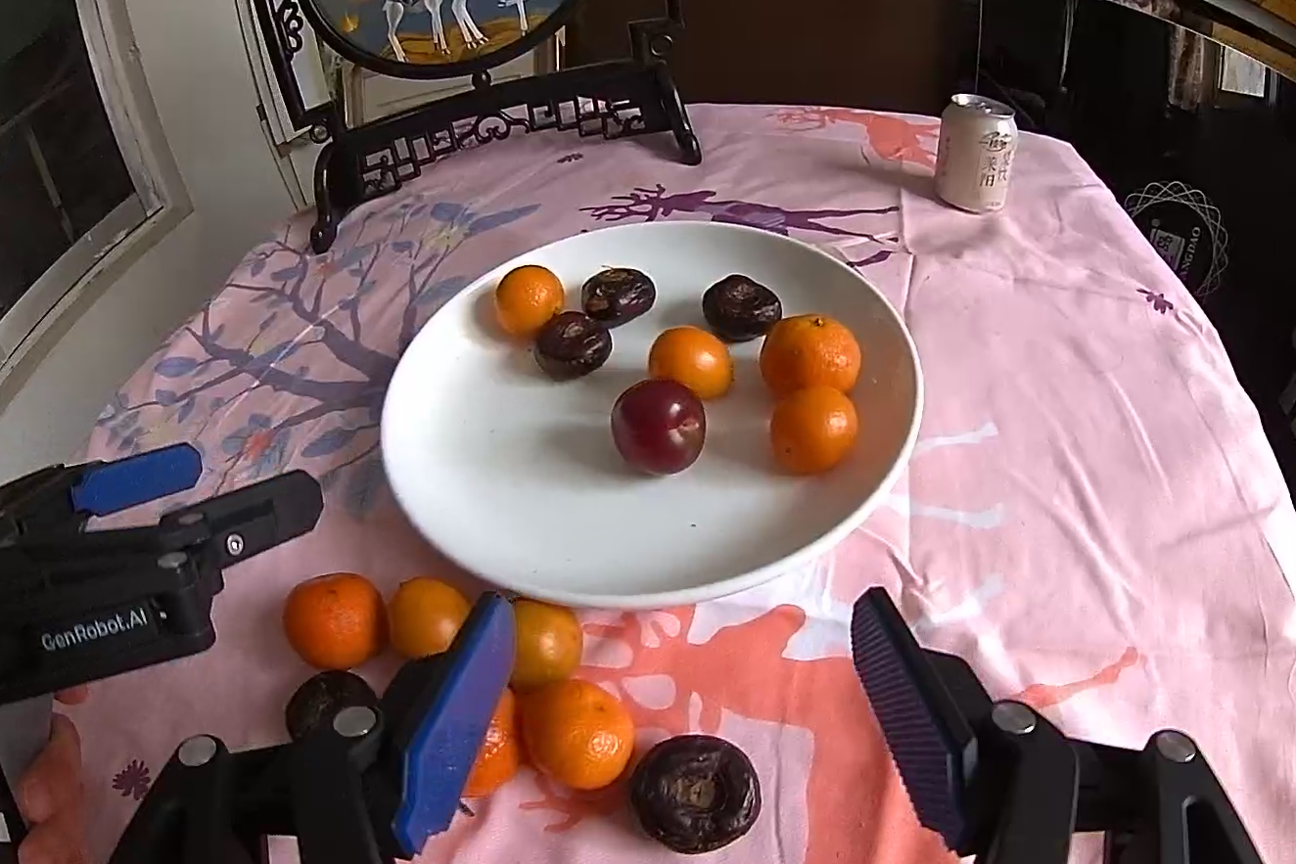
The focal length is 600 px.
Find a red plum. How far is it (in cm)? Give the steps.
Position in the image: (657, 426)
Endpoints: (658, 379), (658, 476)
Span in the image = 476 − 379 = 97 px
Actual span ≈ 4.0 cm
Depth = focal length × actual span ÷ span in the image = 600 × 4.0 ÷ 97 = 24.7 cm
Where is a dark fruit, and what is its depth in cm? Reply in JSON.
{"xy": [696, 794], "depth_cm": 16.2}
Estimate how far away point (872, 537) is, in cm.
23.8
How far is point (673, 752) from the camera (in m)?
0.169
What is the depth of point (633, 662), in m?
0.212
